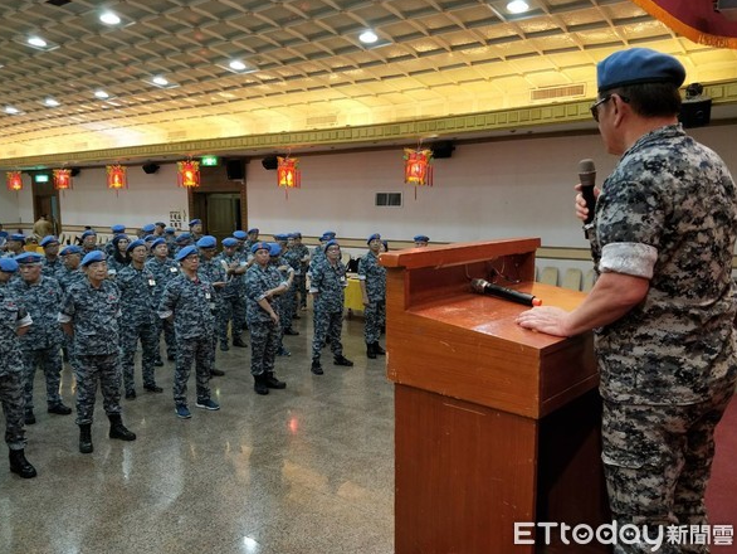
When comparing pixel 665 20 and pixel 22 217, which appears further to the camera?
pixel 22 217

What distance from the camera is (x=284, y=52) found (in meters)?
7.56

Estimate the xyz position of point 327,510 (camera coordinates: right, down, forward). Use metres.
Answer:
(-0.25, 1.43, 3.13)

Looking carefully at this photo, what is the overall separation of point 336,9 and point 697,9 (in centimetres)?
399

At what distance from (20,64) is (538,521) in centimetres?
1044

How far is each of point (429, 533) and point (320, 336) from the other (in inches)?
191

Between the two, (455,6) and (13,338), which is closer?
(13,338)

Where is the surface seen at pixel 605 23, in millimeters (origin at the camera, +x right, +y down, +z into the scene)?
(2728, -2917, 5893)

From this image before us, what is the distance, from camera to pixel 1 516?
3.12m

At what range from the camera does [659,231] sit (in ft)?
3.57

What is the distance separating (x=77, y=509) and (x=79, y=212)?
57.3 ft

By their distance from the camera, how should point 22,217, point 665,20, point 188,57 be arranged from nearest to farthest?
point 665,20
point 188,57
point 22,217

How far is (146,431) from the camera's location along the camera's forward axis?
4.44m

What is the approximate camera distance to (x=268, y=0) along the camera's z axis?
579 centimetres

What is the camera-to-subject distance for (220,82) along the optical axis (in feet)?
30.5

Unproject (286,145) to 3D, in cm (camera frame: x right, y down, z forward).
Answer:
(-174, -278, 1079)

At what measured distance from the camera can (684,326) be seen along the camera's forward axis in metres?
1.11

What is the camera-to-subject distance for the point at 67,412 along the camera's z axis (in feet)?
15.9

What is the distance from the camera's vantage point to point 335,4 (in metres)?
5.80

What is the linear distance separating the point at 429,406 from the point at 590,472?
67cm

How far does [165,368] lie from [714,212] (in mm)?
6360

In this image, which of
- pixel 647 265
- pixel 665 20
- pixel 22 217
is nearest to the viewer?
pixel 647 265

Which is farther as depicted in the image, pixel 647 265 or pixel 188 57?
pixel 188 57
